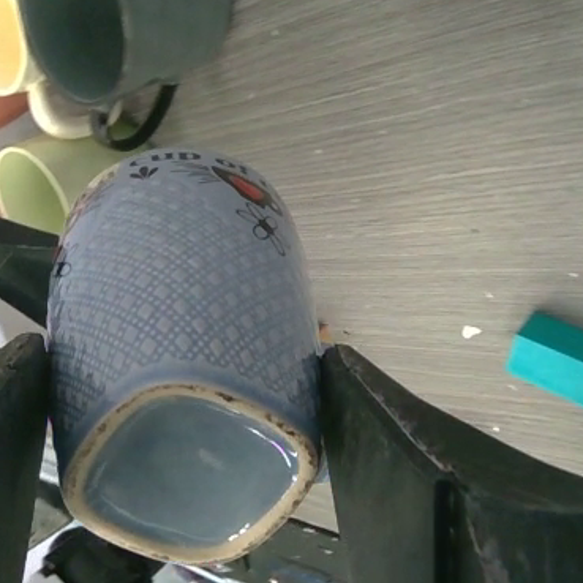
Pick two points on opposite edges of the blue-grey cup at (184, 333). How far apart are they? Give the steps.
Real size ≈ 9.2 cm
Opposite edges: (184, 150), (184, 561)
Apparent size = 561 - 150 = 411 px
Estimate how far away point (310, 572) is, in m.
0.585
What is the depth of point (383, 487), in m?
0.090
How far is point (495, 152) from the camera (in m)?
0.323
